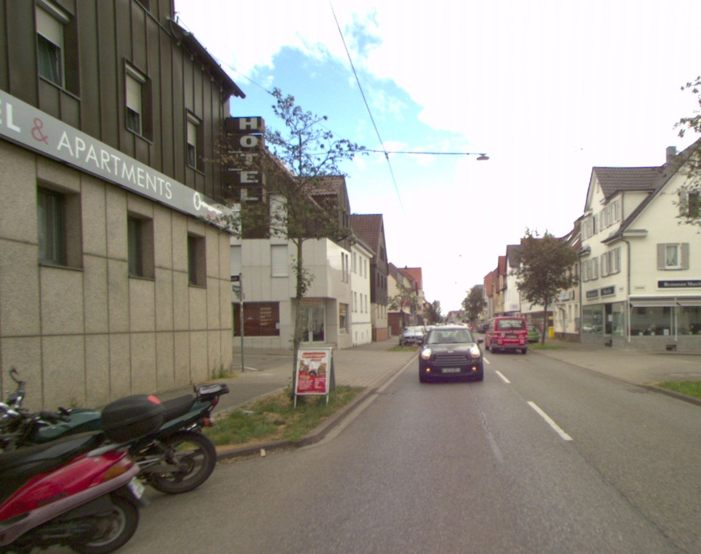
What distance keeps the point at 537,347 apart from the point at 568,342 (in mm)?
3116

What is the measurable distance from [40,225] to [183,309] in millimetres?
3500

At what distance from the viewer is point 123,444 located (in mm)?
3270

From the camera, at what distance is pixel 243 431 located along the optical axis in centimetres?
757

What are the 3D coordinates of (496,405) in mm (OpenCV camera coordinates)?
(2864, 2482, 8458)

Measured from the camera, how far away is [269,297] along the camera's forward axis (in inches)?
1034

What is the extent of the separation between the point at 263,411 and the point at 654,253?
22.1 m

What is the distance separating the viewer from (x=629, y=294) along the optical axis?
71.8 ft

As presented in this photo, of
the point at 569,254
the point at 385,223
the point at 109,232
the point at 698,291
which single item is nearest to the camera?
the point at 109,232

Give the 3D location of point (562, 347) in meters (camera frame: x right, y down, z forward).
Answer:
(11.89, 3.86, 23.91)

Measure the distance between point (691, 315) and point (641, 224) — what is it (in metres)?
5.53

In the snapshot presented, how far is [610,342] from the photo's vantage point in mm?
24481

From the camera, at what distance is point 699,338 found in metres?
21.0

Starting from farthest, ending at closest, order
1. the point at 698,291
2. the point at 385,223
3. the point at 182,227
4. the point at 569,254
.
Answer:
the point at 385,223 > the point at 569,254 > the point at 698,291 > the point at 182,227

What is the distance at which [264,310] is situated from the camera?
26.5 meters

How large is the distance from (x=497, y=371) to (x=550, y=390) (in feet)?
13.8

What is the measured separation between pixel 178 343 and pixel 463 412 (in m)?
7.19

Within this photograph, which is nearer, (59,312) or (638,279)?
(59,312)

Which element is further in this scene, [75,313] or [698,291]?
[698,291]

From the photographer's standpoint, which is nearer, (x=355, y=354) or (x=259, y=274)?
(x=355, y=354)

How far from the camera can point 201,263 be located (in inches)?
524

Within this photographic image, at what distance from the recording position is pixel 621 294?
22907 millimetres

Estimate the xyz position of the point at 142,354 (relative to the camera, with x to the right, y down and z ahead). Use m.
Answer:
(-4.16, 1.67, 10.64)
